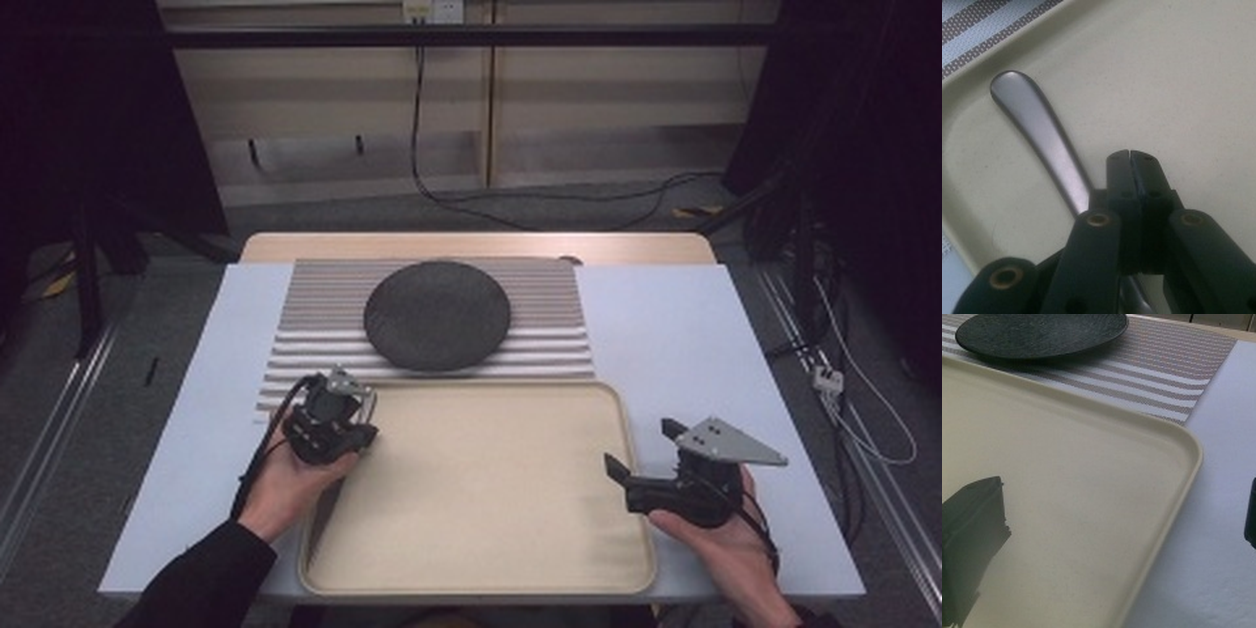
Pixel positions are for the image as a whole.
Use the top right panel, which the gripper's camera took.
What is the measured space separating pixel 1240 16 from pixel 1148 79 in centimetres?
6.0

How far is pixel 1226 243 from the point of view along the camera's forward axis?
62mm

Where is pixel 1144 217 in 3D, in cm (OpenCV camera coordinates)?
(1.2, 1.6, 7.6)

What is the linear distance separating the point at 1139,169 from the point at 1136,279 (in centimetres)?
3.4

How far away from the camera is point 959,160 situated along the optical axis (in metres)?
0.12

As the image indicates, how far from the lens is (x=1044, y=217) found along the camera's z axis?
11.2cm

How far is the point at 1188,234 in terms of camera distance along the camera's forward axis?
6.5cm

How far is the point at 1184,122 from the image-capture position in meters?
0.12

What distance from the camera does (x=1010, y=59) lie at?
125mm

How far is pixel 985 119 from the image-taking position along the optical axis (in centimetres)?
12.2

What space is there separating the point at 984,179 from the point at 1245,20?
0.14m

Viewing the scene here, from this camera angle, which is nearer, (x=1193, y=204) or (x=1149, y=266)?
(x=1149, y=266)

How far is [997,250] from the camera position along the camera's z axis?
0.11 meters

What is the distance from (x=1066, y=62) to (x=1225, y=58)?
7.4 cm

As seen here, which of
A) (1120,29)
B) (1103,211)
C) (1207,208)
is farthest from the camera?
(1120,29)

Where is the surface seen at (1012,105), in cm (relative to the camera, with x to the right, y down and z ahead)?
(-3.7, -2.2, 12.1)
